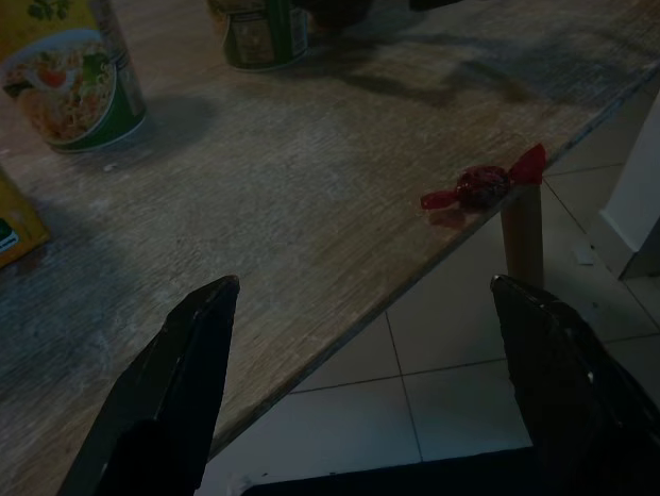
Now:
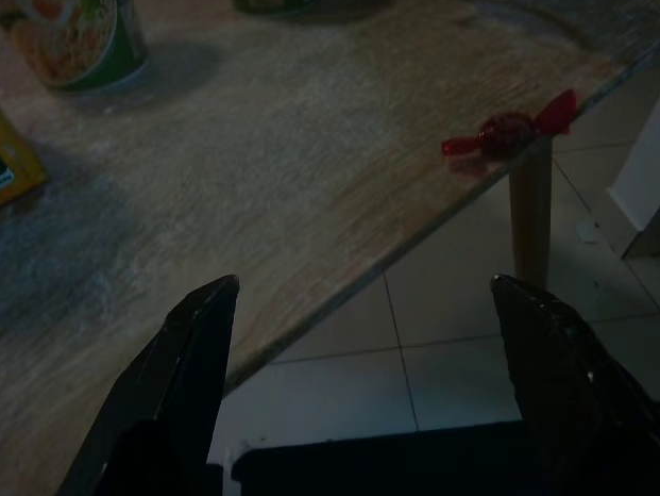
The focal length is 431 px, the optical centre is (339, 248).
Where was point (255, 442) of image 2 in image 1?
[257, 477]
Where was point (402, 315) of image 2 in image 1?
[402, 342]
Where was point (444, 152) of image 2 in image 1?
[424, 206]
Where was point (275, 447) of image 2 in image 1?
[279, 481]
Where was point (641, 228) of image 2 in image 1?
[636, 249]
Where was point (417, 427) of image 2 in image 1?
[421, 457]
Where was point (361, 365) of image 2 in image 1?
[363, 394]
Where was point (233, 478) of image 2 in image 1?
out of view
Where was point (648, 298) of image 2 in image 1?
[647, 319]
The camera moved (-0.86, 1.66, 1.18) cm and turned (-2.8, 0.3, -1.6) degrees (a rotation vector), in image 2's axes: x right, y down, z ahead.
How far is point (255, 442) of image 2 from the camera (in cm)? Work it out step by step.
In image 1: (257, 477)
Lens distortion: small
Without the rotation = (257, 477) rotated by (2.8, -0.3, 1.6) degrees = (251, 449)
Parallax in y = 449 - 442 = 7 px, too small to triangulate
Depth ≈ 79.7 cm
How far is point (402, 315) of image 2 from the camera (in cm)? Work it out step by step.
In image 1: (402, 342)
Lens distortion: small
Without the rotation = (402, 342) rotated by (2.8, -0.3, 1.6) degrees = (397, 322)
Parallax in y = 322 - 315 = 7 px, too small to triangulate
Depth ≈ 90.6 cm
